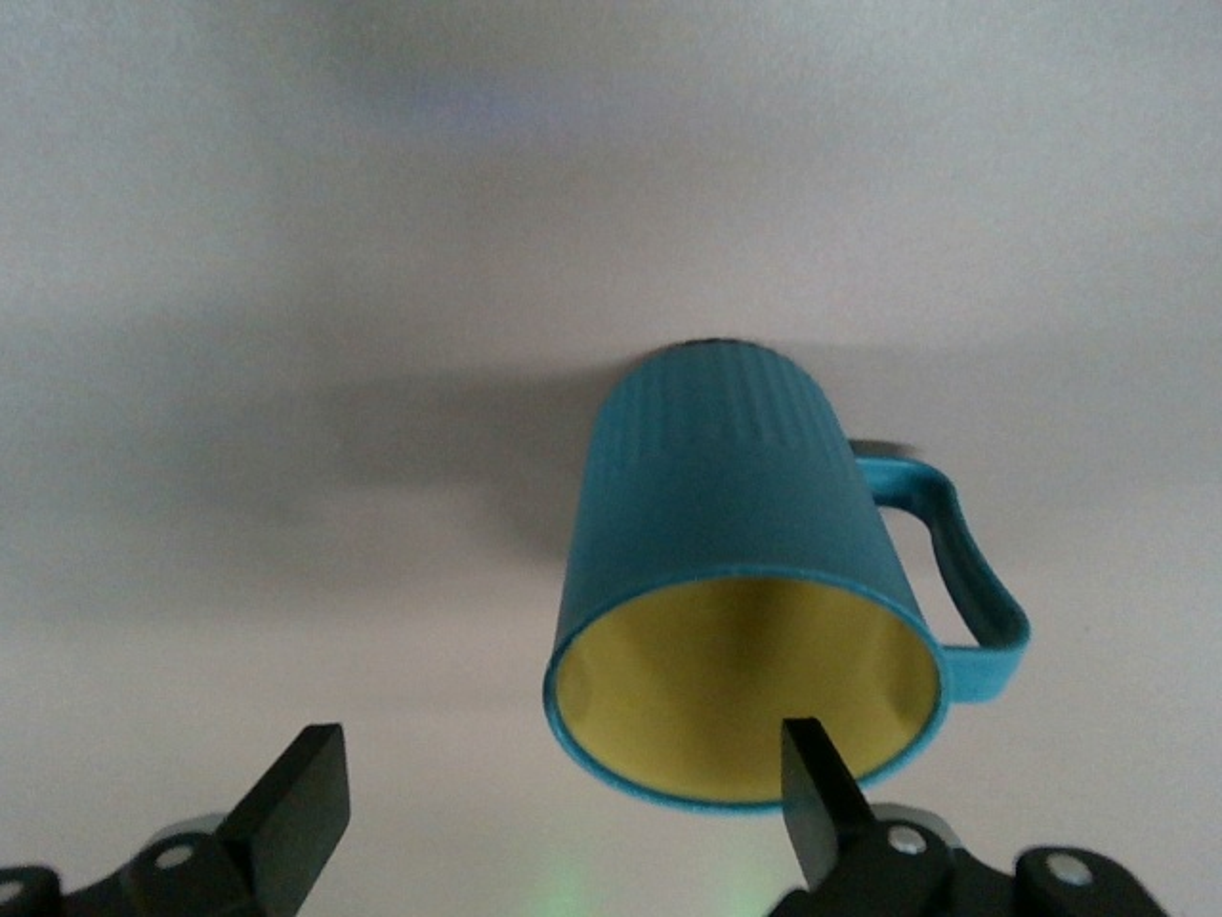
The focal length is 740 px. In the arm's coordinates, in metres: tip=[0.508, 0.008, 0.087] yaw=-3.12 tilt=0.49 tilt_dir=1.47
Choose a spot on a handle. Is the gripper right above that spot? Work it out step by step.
Handle: pixel (905, 486)
Spot straight below the gripper: (566, 730)
Offset right in the picture ≈ 0.093 m
Offset up in the picture ≈ 0.009 m
Picture right, in the arm's axes = (cos(yaw), sin(yaw)) = (cos(-3.12), sin(-3.12)) = (-1.000, -0.022)
Picture up, in the arm's axes = (-sin(yaw), cos(yaw)) = (0.022, -1.000)
Move = offset right × picture right + offset up × picture up = 0.093 × (-1.000, -0.022) + 0.009 × (0.022, -1.000) = (-0.093, -0.011) m
Target = tip + move = (0.508, 0.008) + (-0.093, -0.011) = (0.415, -0.003) m
Distance to move = √((-0.093)² + (-0.011)²) = 0.094 m
Lined up (within 0.02 m)? 0.094 ≥ 0.02, so no
